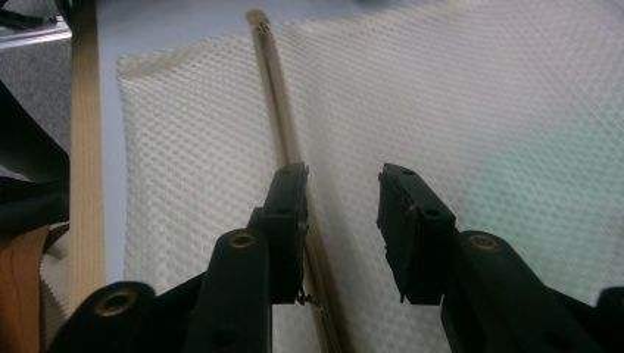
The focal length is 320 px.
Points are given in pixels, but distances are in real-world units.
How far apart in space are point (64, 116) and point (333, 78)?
95.9 centimetres

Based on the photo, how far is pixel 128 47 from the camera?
0.585 feet

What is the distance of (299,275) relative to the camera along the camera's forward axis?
7.7 cm

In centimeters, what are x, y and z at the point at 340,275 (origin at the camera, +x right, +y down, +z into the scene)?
(1.2, 4.2, 13.3)

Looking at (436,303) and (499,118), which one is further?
(499,118)

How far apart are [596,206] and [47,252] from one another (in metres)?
0.29

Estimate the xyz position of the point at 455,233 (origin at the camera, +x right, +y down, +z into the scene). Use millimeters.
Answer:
(32, 13, 72)

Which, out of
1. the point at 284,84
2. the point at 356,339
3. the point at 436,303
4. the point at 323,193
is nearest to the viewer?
the point at 436,303

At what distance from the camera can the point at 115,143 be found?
6.25 inches

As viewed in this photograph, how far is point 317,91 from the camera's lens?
166 mm

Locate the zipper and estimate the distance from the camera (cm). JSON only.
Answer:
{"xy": [275, 96], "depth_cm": 16.5}

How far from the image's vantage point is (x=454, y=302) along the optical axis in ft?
0.23

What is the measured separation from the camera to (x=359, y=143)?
0.16m

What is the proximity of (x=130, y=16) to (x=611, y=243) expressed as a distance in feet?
0.87

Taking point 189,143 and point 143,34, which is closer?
point 189,143

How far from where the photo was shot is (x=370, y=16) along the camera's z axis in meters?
0.19

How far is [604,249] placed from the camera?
128 millimetres

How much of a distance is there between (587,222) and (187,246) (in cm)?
17.0
